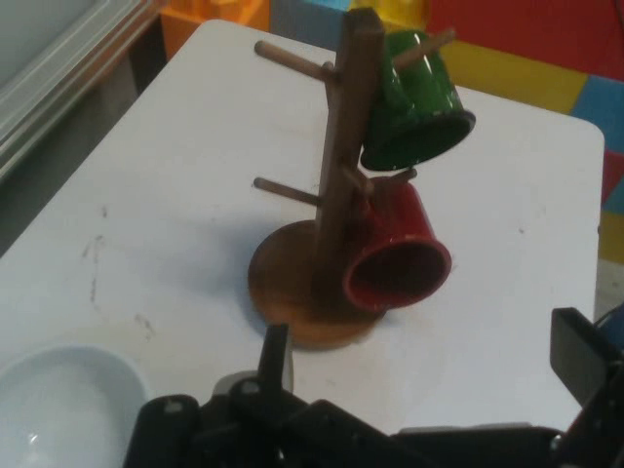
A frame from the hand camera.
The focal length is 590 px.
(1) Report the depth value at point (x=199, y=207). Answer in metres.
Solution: 0.670
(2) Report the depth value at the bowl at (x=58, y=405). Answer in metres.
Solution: 0.494
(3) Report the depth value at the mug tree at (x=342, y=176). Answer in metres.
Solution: 0.466
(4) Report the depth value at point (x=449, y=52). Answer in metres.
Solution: 1.099
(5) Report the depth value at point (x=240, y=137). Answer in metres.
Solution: 0.744
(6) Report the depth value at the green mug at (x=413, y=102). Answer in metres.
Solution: 0.419
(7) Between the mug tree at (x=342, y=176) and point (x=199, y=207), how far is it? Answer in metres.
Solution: 0.255
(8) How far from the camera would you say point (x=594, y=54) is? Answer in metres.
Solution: 1.021
